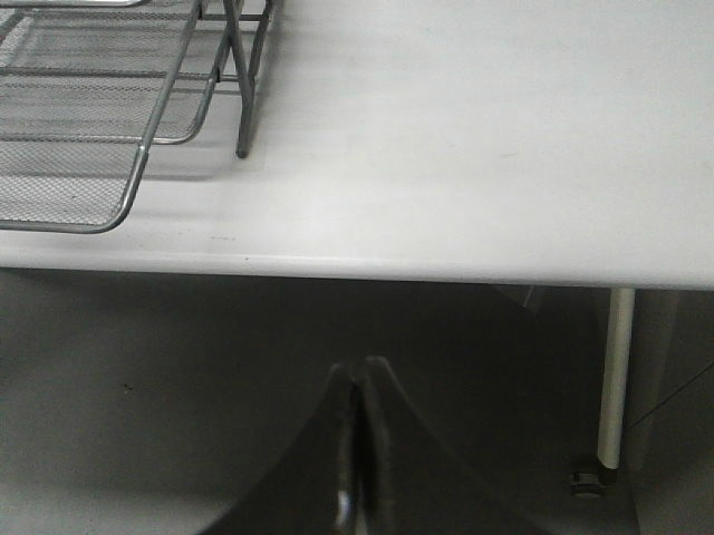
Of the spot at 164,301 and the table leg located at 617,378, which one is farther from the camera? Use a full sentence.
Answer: Of the table leg located at 617,378 and the spot at 164,301, the one with the larger depth is the spot at 164,301.
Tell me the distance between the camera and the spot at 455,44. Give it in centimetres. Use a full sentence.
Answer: In camera coordinates, the spot at 455,44 has a depth of 59.6 centimeters.
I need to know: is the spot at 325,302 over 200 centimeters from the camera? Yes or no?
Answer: no
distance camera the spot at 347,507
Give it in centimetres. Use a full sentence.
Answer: The spot at 347,507 sits 6.5 centimeters from the camera.
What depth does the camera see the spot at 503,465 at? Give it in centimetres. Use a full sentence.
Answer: The camera is separated from the spot at 503,465 by 106.3 centimeters.
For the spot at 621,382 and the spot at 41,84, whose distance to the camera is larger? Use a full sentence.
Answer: As for the spot at 621,382 and the spot at 41,84, the farther away is the spot at 621,382.
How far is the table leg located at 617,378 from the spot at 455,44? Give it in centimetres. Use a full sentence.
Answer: The distance separating the table leg located at 617,378 and the spot at 455,44 is roughly 63.6 centimeters.
